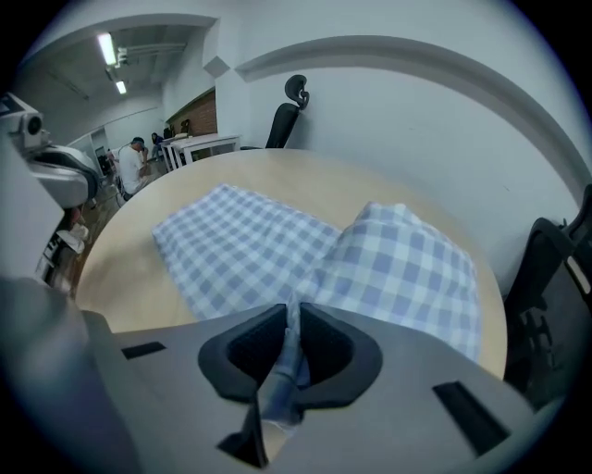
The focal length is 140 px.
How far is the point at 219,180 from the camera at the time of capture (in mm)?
308

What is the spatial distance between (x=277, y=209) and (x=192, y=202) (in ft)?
0.56

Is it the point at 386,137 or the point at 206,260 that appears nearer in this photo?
the point at 206,260

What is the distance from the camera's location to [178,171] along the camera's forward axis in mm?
376

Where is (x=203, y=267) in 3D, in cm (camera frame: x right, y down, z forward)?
(-9.9, 3.5, 13.6)

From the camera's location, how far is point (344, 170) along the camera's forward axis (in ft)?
1.43

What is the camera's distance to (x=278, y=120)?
2.102 ft

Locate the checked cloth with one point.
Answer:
(292, 315)

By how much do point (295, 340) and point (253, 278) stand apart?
2.73 inches

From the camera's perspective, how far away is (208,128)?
186.7cm

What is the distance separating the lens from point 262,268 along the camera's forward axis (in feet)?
0.46

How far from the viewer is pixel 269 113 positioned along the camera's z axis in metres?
1.07

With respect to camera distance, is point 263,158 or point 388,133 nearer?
point 263,158

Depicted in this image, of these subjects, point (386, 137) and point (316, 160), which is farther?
point (386, 137)

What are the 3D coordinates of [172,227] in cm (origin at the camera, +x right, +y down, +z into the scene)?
(-18.3, -1.1, 17.3)

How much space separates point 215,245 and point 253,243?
4.8 centimetres

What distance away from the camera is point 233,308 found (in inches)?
4.65

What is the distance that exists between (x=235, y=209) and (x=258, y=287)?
0.432 feet
